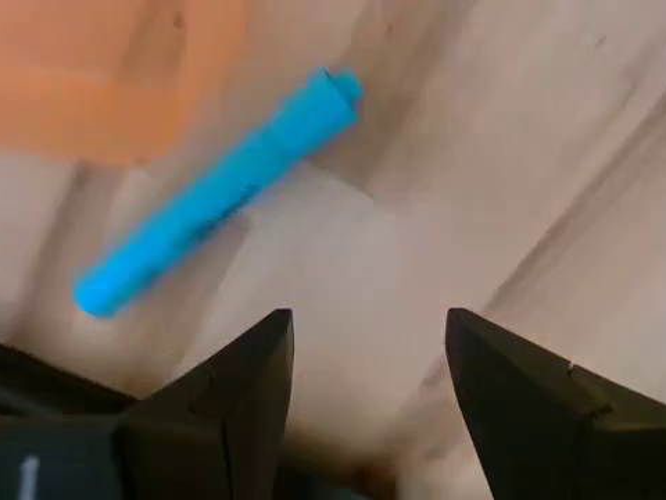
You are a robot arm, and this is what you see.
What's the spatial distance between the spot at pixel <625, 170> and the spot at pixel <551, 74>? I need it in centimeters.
Best guess: 4.3 centimeters.

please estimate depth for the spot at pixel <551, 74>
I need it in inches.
I'd estimate 5.5 inches.

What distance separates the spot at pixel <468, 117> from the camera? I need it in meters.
0.145 meters, roughly.

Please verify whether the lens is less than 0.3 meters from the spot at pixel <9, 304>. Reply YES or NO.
YES.

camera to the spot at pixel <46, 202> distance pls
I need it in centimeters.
16.1 centimeters from the camera.

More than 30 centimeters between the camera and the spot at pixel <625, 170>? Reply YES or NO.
NO.

